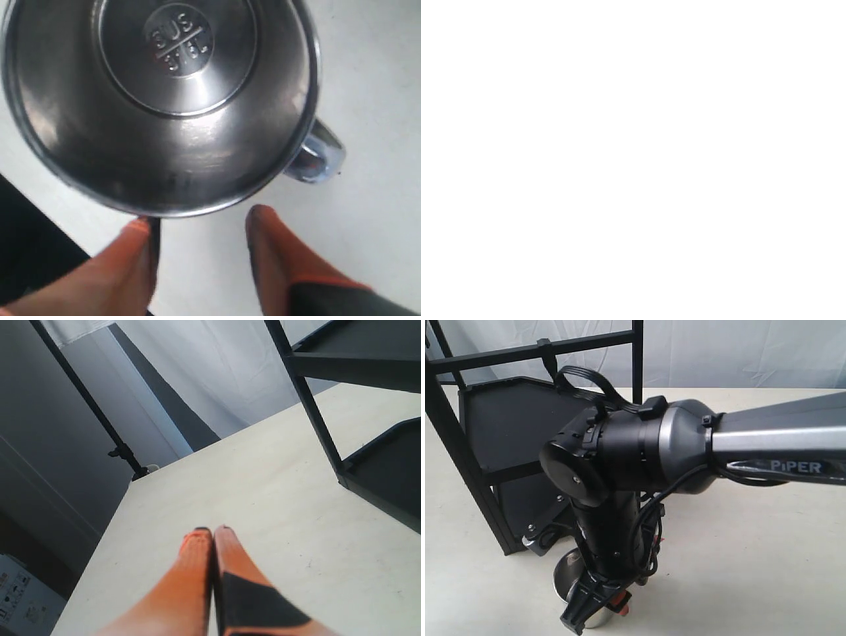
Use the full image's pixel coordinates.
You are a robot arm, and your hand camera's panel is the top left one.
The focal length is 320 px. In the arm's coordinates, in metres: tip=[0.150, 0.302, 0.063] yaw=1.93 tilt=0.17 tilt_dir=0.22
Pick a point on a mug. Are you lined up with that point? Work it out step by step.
Mug: pixel (164, 99)
Spot straight below the gripper: (210, 138)
Error right in the picture ≈ -0.024 m
Error up in the picture ≈ 0.025 m
Picture right, in the arm's axes = (cos(yaw), sin(yaw)) = (cos(1.93), sin(1.93)) = (-0.352, 0.936)
Picture up, in the arm's axes = (-sin(yaw), cos(yaw)) = (-0.936, -0.352)
Move = error right · picture right + error up · picture up = -0.024 · (-0.352, 0.936) + 0.025 · (-0.936, -0.352) = (-0.015, -0.031) m
New position = tip + move = (0.150, 0.302) + (-0.015, -0.031) = (0.135, 0.271) m
Distance to move = √((-0.015)² + (-0.031)²) = 0.034 m
Lined up (within 0.02 m)? 0.034 ≥ 0.02, so no
